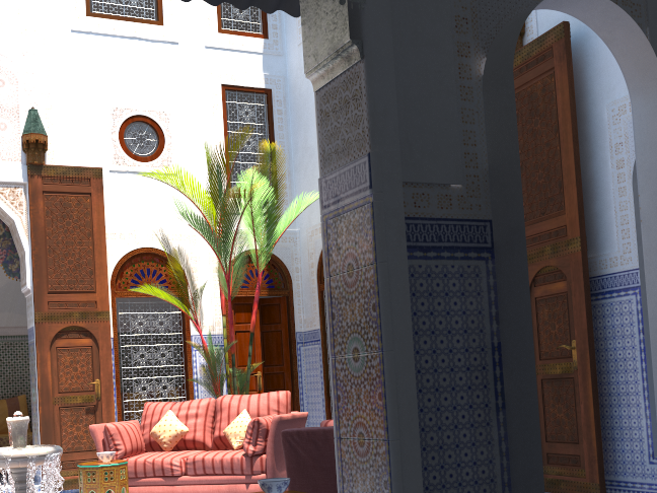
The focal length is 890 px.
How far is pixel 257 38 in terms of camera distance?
794 centimetres

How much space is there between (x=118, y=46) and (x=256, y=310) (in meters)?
2.50

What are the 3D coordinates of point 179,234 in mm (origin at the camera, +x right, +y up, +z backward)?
(-1220, 93, -7281)

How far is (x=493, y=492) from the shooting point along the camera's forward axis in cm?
271

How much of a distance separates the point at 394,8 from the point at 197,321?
4.10m

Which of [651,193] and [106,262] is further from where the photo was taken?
[106,262]

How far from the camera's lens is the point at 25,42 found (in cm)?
695

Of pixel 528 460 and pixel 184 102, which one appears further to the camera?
pixel 184 102

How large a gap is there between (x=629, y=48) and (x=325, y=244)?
1.38 m

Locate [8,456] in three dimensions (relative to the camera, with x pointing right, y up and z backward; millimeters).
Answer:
(-1467, -960, -3919)

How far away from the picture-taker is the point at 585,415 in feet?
15.1

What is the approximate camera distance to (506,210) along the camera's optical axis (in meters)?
2.82

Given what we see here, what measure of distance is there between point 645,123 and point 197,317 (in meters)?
4.09

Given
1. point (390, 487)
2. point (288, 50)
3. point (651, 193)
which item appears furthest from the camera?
point (288, 50)

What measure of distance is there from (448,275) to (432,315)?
0.47 ft

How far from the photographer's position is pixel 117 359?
6.84m

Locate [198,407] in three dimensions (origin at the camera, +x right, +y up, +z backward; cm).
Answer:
(-90, -111, -601)

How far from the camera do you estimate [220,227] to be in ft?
22.2

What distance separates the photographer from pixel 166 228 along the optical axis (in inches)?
285

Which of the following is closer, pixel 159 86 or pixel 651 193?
pixel 651 193

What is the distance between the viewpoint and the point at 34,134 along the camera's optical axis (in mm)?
6730

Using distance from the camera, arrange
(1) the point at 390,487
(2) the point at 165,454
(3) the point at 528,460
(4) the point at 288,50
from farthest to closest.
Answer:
(4) the point at 288,50
(2) the point at 165,454
(3) the point at 528,460
(1) the point at 390,487

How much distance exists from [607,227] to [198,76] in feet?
13.4
